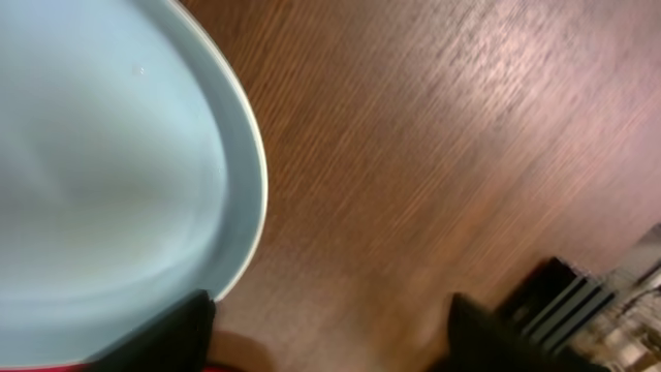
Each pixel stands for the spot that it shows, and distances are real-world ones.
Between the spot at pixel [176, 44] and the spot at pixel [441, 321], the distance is 24.9 cm.
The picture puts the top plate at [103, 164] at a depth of 14.8 cm.
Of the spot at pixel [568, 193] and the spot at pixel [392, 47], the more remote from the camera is the spot at pixel [568, 193].
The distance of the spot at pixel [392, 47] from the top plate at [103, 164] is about 14.0 cm.
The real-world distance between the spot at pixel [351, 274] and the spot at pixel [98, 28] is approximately 17.7 cm.
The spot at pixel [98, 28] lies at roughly 12.4 cm from the camera.
